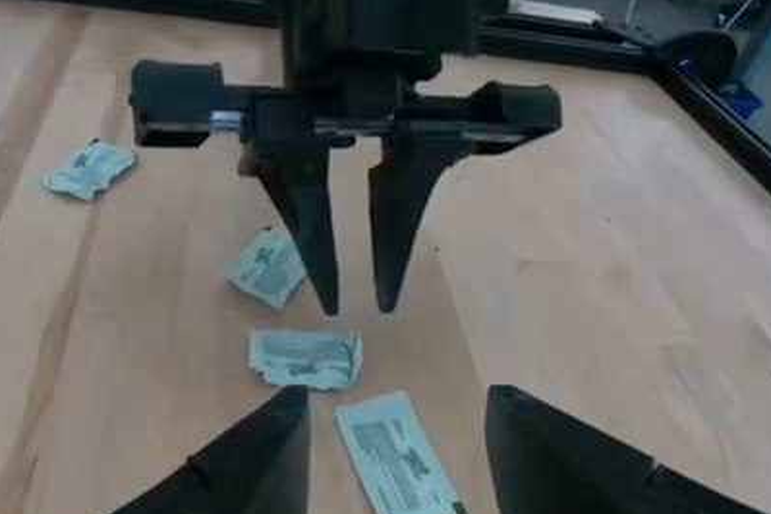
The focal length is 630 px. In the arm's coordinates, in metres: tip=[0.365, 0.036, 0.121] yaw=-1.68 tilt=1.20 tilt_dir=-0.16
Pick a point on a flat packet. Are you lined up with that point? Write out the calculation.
Flat packet: at (395, 458)
Going straight down, the gripper lands: below the image
Gap right in the image ≈ 0.031 m
Gap up in the image ≈ 0.078 m
Image right, in the arm's axes = (cos(yaw), sin(yaw)) = (cos(-1.68), sin(-1.68)) = (-0.109, -0.994)
Image up, in the arm's axes = (-sin(yaw), cos(yaw)) = (0.994, -0.109)
Move = gap right * image right + gap up * image up = 0.031 * (-0.109, -0.994) + 0.078 * (0.994, -0.109) = (0.074, -0.039) m
Goal = tip + move = (0.365, 0.036) + (0.074, -0.039) = (0.439, -0.003) m
Distance to move = sqrt(0.074^2 + (-0.039)^2) = 0.084 m
Lined up (within 0.02 m)? 0.084 >= 0.02, so no
